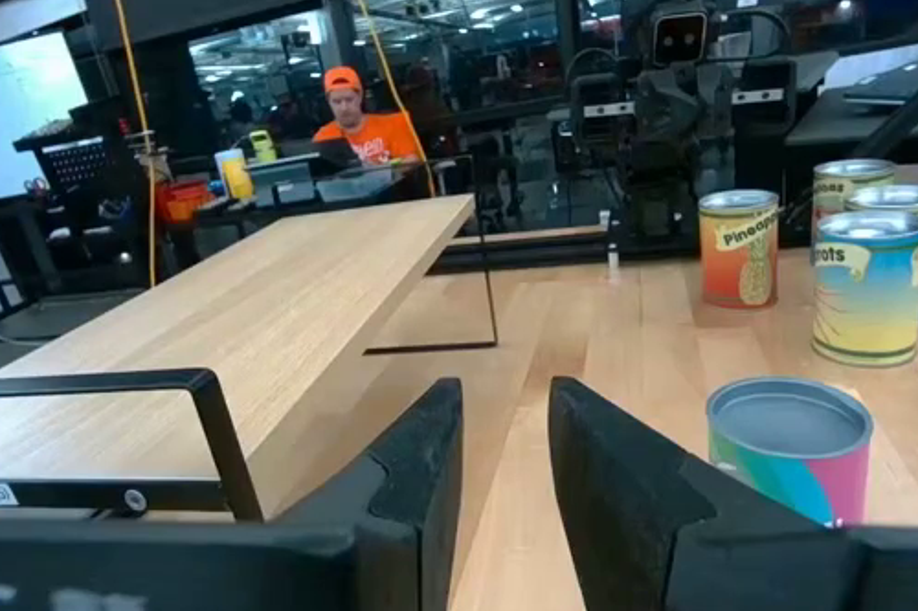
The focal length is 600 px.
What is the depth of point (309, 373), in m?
0.24
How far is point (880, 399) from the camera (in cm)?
39.2
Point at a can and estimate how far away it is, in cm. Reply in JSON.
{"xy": [738, 213], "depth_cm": 51.7}
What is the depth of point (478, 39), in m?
3.40
